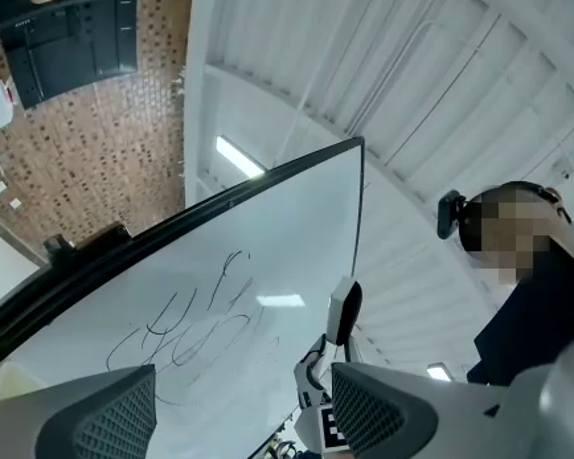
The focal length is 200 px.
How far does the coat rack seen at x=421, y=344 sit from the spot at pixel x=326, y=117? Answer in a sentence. I don't see a coat rack.
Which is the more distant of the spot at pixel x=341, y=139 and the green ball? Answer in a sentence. There isn't a green ball in this view.
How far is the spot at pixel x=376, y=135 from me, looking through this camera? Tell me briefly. Around 1.55m.
